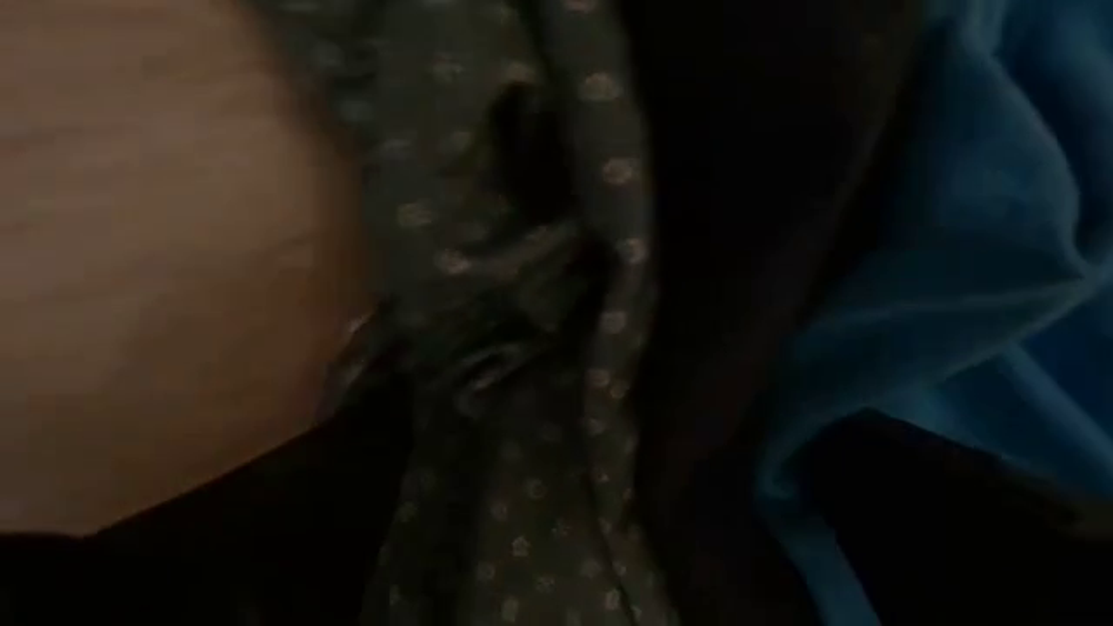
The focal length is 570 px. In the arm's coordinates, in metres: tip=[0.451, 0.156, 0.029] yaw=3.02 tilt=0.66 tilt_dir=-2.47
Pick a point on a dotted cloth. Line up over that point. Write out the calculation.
Dotted cloth: at (557, 348)
Where the gripper would land: (613, 417)
Gap right in the picture ≈ -0.014 m
Gap up in the picture ≈ 0.013 m
Picture right, in the arm's axes = (cos(yaw), sin(yaw)) = (cos(3.02), sin(3.02)) = (-0.993, 0.121)
Picture up, in the arm's axes = (-sin(yaw), cos(yaw)) = (-0.121, -0.993)
Move = gap right × picture right + gap up × picture up = -0.014 × (-0.993, 0.121) + 0.013 × (-0.121, -0.993) = (0.012, -0.015) m
New position = tip + move = (0.451, 0.156) + (0.012, -0.015) = (0.463, 0.141) m
Length of the move = √(0.012² + (-0.015)²) = 0.019 m
Lined up before moving (within 0.02 m)? 0.019 < 0.02, so yes
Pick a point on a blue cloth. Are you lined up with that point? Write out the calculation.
Blue cloth: at (992, 261)
Where the gripper would land: (613, 417)
Gap right in the picture ≈ 0.041 m
Gap up in the picture ≈ 0.026 m
Picture right, in the arm's axes = (cos(yaw), sin(yaw)) = (cos(3.02), sin(3.02)) = (-0.993, 0.121)
Picture up, in the arm's axes = (-sin(yaw), cos(yaw)) = (-0.121, -0.993)
Move = gap right × picture right + gap up × picture up = 0.041 × (-0.993, 0.121) + 0.026 × (-0.121, -0.993) = (-0.044, -0.021) m
New position = tip + move = (0.451, 0.156) + (-0.044, -0.021) = (0.407, 0.135) m
Length of the move = √((-0.044)² + (-0.021)²) = 0.049 m
Lined up (within 0.02 m)? 0.049 ≥ 0.02, so no
